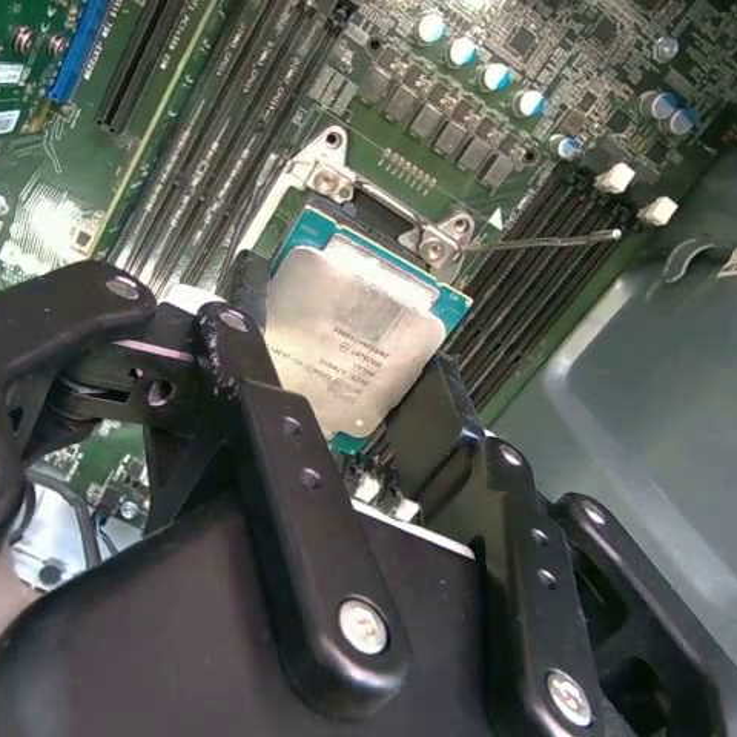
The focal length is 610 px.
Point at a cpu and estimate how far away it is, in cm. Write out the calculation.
Position in the image: (364, 343)
Endpoints: (272, 270), (414, 383)
Apparent size = √((414 - 272)² + (383 - 270)²) = 181 px
Real size ≈ 4.4 cm
Distance from the camera = focal length · real size / apparent size = 610 · 4.4 / 181 = 14.8 cm
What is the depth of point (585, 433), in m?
0.211
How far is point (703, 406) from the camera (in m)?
0.174
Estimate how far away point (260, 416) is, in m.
0.084
